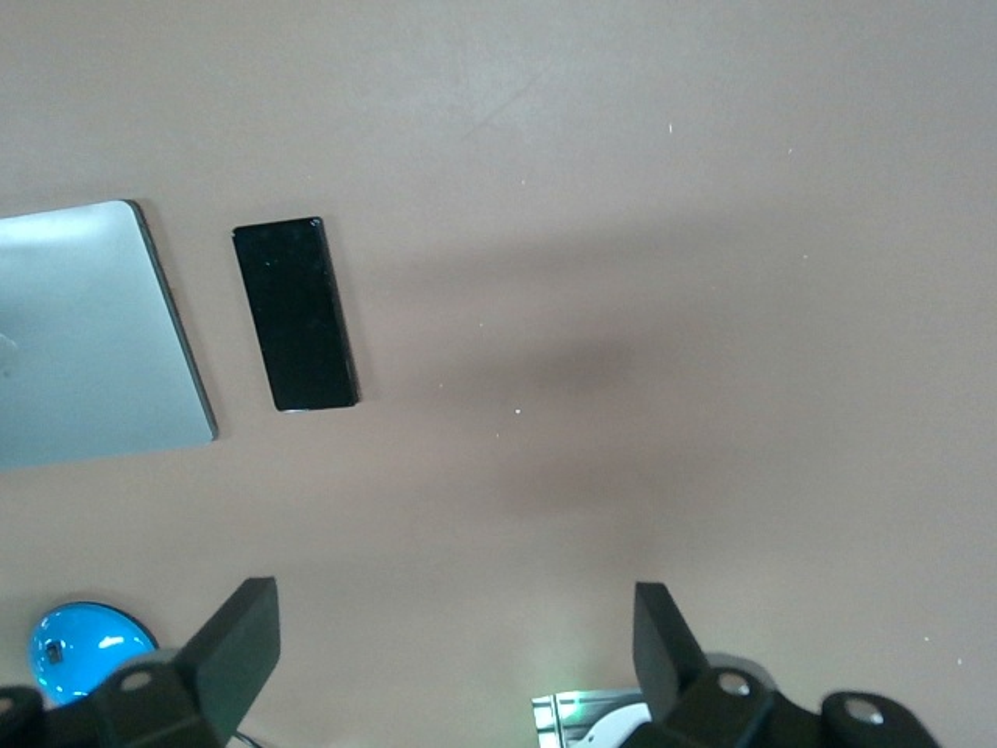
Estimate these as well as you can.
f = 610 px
Input: Longest side of the phone at <285, 264> — how long? Roughly is fine. Spell it out.
Output: Sixteen centimetres.
Input: Depth reading at the phone at <285, 264>? Roughly is fine. Spell it out.
Output: Forty-eight centimetres.
